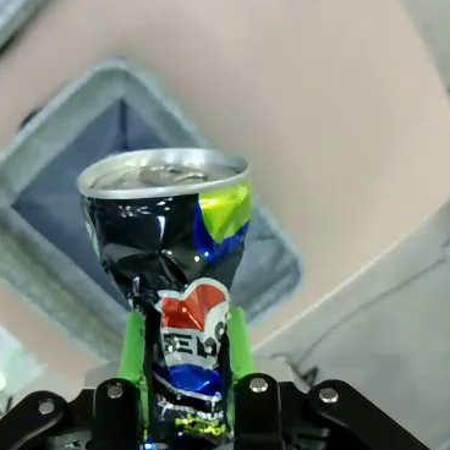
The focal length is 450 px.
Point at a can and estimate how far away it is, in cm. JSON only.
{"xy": [169, 210], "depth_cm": 10.7}
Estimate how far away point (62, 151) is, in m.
0.422
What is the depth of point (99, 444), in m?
0.087
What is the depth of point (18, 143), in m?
0.405
